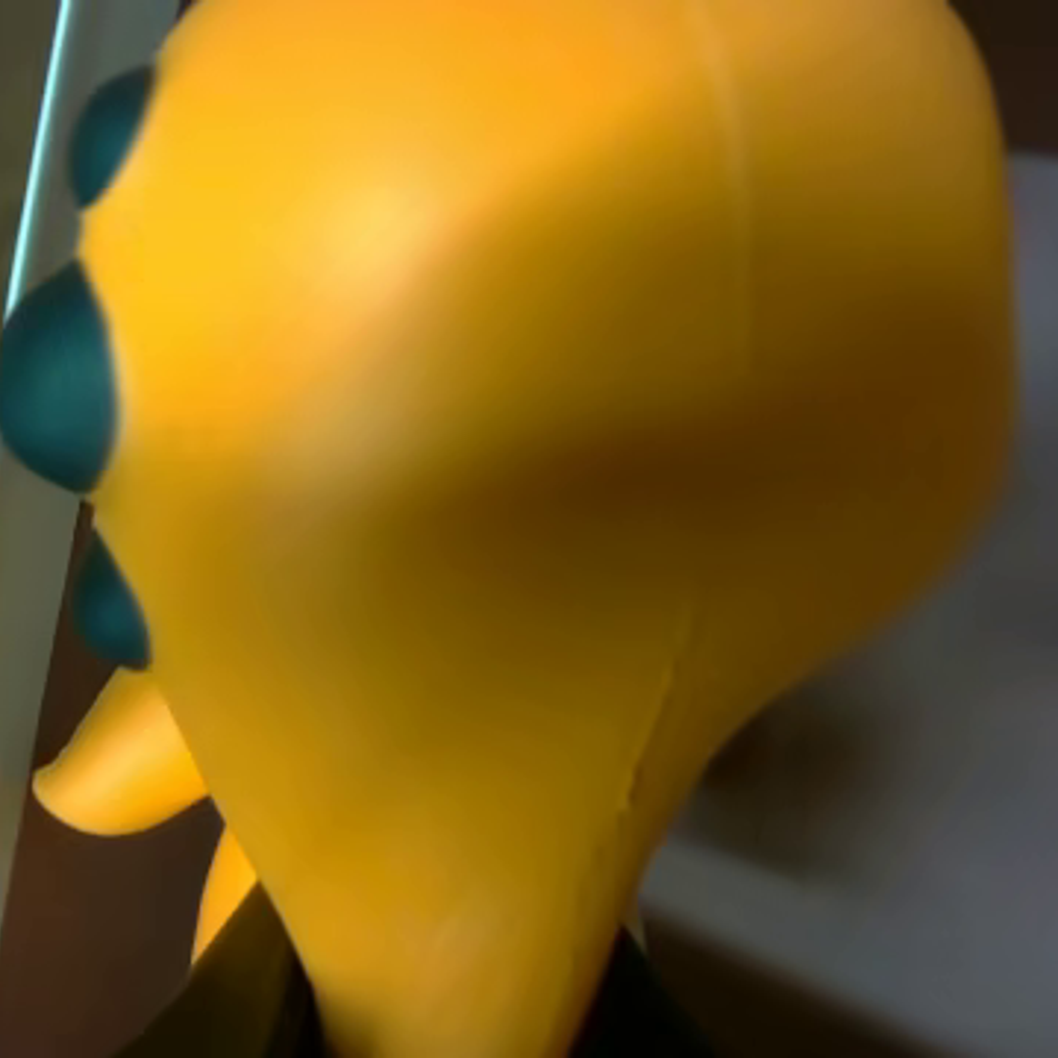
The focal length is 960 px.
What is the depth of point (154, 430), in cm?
5.4
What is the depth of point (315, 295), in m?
0.051
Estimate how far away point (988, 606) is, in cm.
13.4
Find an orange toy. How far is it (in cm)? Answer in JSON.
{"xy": [506, 368], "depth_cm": 5.0}
